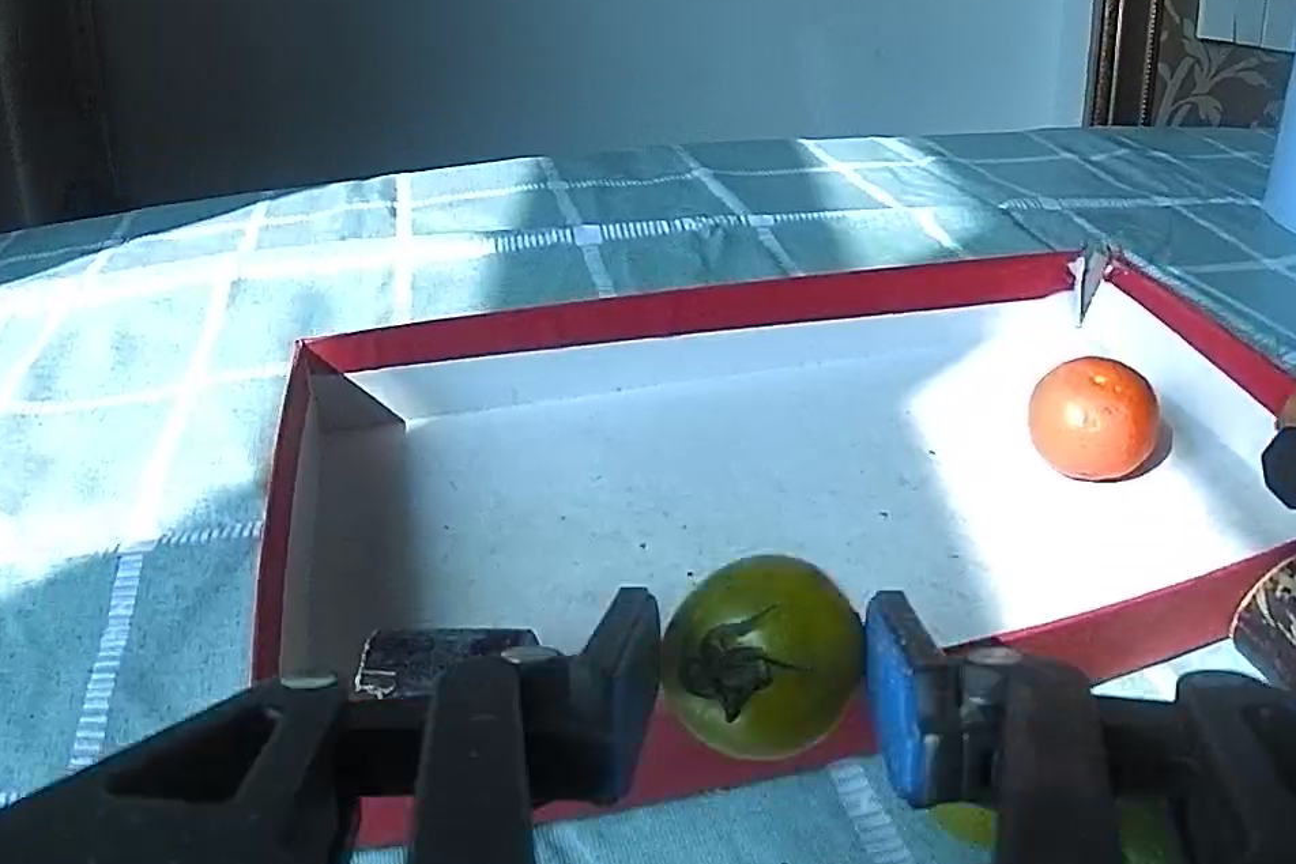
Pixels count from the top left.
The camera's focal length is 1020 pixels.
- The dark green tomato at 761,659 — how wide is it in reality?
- 31 mm
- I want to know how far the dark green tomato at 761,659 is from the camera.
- 141 mm
